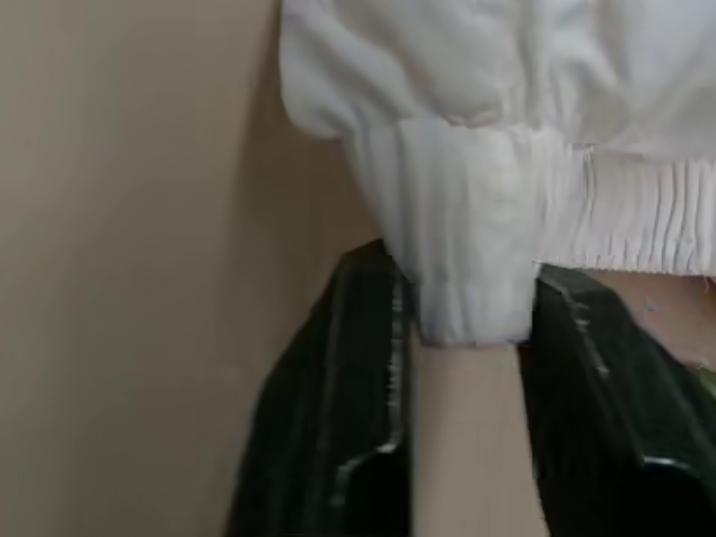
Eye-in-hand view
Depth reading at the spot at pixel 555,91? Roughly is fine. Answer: The depth is 8 cm.
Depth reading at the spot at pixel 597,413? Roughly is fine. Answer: The depth is 6 cm.
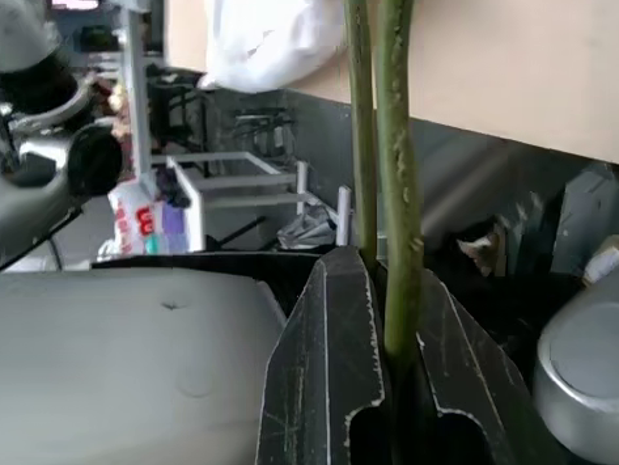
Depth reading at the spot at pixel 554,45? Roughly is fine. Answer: The depth is 15 cm.
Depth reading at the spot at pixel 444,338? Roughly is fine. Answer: The depth is 7 cm.
